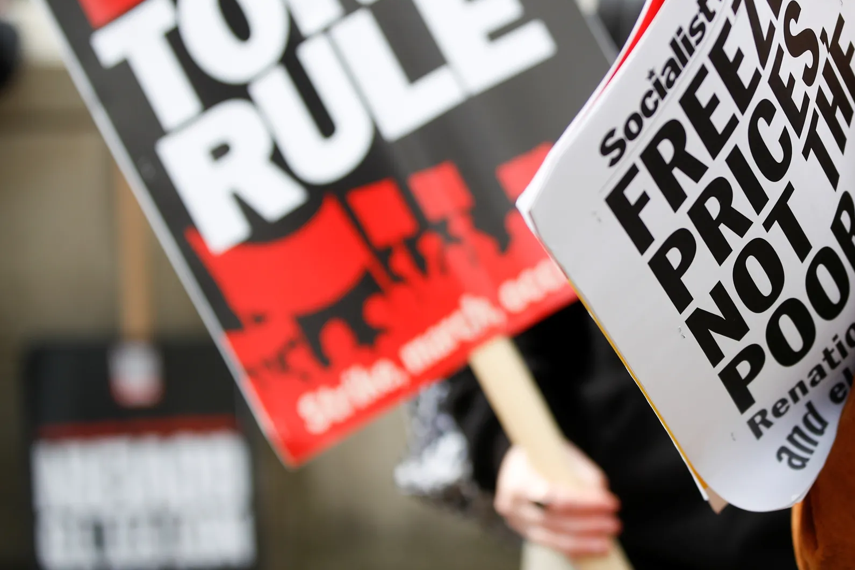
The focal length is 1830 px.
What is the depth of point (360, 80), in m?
1.907
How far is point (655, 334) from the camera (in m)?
1.384
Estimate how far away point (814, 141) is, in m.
1.460
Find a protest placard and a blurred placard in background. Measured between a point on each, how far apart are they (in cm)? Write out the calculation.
Protest placard: pixel (742, 166), depth: about 141.2 cm
Blurred placard in background: pixel (138, 462), depth: about 293.3 cm
Gap across the image: about 101.7 cm
Depth gap = 293.3 - 141.2 = 152.1 cm
Distance = sqrt(gap across the image^2 + depth gap^2) = sqrt(101.7^2 + 152.1^2) = 183.0 cm
